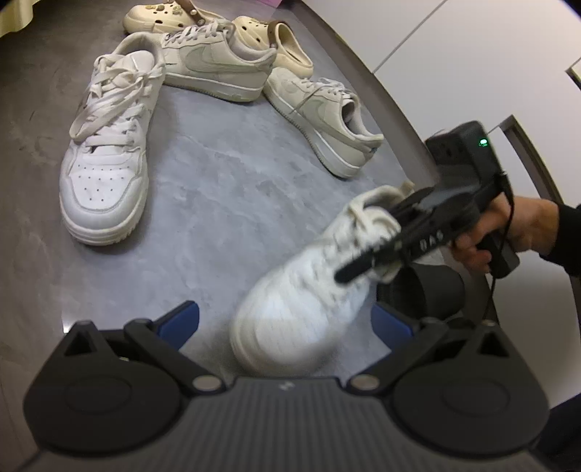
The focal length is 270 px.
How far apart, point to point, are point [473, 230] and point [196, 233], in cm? About 28.1 centimeters.
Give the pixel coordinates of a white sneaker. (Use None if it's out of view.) [305, 305]
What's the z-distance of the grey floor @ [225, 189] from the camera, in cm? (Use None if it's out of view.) About 33.3 centimeters.
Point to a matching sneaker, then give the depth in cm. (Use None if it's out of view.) [109, 160], 19.9 centimeters
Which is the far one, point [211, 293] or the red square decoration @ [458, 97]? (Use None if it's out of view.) None
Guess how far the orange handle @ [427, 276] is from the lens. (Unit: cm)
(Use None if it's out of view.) None
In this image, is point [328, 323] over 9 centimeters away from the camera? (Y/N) Y.
